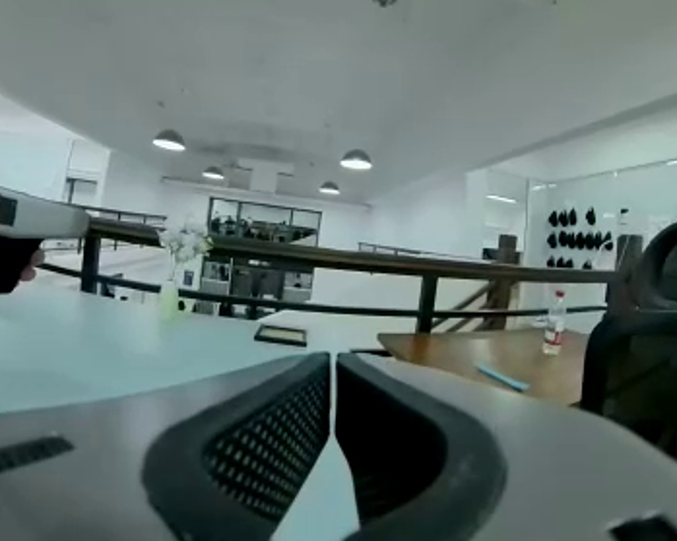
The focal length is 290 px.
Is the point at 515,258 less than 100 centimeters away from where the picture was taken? no
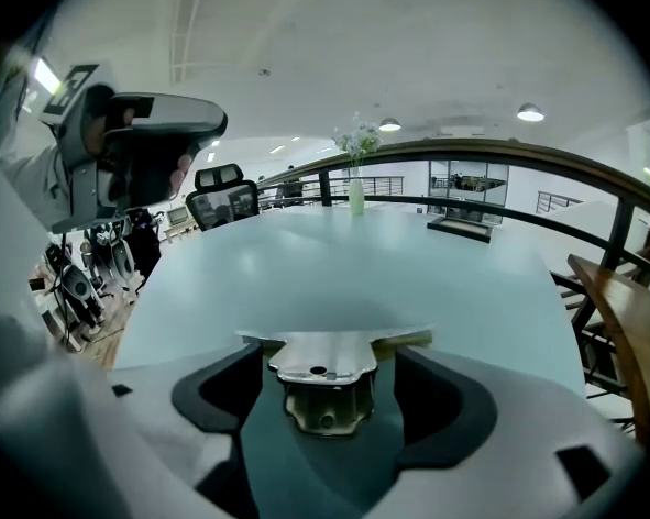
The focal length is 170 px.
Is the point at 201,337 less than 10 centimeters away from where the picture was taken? no
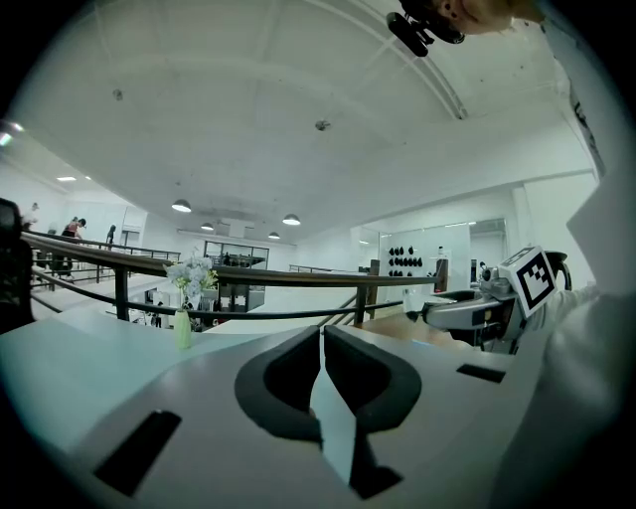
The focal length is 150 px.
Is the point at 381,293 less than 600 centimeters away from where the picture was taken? yes
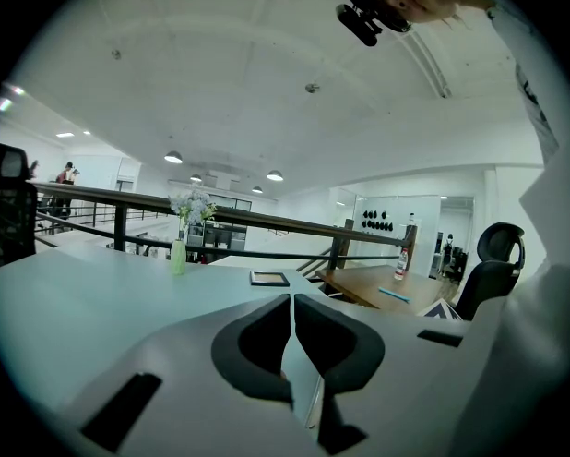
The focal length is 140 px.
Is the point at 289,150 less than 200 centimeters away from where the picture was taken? no
